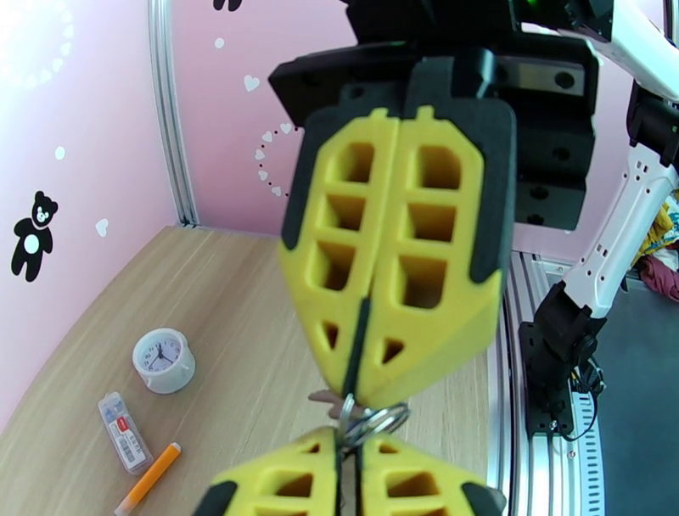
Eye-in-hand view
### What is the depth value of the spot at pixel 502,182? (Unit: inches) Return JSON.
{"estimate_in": 2.4}

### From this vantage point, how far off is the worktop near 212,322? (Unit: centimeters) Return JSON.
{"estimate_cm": 51.9}

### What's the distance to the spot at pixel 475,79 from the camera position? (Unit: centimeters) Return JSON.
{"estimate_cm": 6.9}

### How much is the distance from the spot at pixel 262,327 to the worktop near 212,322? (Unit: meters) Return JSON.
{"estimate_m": 0.083}

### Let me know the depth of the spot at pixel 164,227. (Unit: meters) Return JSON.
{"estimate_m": 0.754}

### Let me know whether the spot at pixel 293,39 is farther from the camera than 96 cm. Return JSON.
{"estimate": false}

